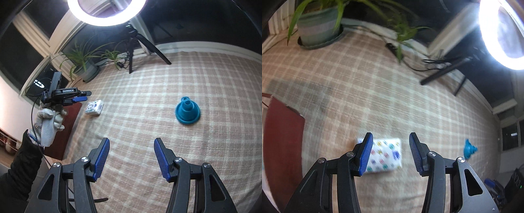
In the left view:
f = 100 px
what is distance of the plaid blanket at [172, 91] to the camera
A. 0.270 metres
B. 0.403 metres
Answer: A.
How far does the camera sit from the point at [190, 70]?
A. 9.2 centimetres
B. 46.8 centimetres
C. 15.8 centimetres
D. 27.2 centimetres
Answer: D.
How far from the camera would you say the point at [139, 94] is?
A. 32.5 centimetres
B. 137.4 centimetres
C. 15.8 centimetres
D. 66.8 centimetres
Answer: A.
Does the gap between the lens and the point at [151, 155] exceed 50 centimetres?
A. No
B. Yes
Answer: A.
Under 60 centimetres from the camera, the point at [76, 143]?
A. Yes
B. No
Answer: A.
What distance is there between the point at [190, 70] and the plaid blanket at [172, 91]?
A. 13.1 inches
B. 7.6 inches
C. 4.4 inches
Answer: C.
